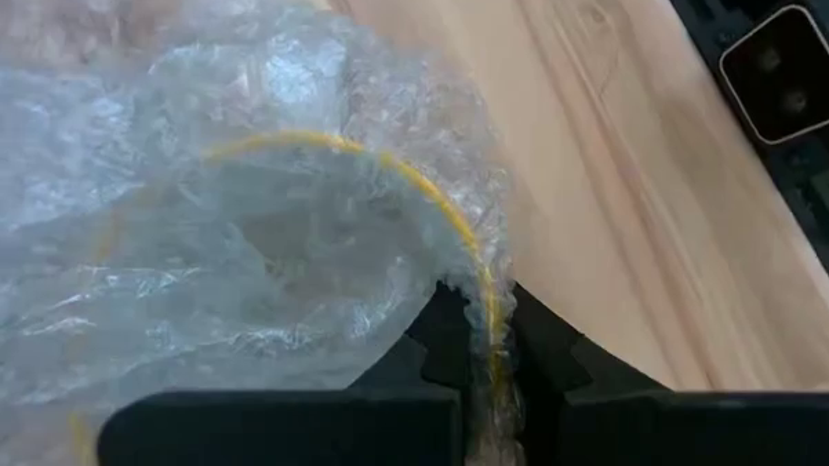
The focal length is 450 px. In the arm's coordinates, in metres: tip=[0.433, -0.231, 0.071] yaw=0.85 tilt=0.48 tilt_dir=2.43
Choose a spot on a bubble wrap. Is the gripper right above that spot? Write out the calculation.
Bubble wrap: at (228, 251)
Going straight down, the gripper lands at: (471, 293)
Gap right in the image ~ -0.076 m
Gap up in the image ~ 0.014 m
Image right, in the arm's axes = (cos(yaw), sin(yaw)) = (cos(0.85), sin(0.85)) = (0.660, 0.751)
Image up, in the arm's axes = (-sin(yaw), cos(yaw)) = (-0.751, 0.660)
Move = gap right * image right + gap up * image up = -0.076 * (0.660, 0.751) + 0.014 * (-0.751, 0.660) = (-0.061, -0.048) m
Target = tip + move = (0.433, -0.231) + (-0.061, -0.048) = (0.372, -0.279) m
Length of the move = sqrt((-0.061)**2 + (-0.048)**2) = 0.078 m
Lined up (within 0.02 m)? 0.078 >= 0.02, so no
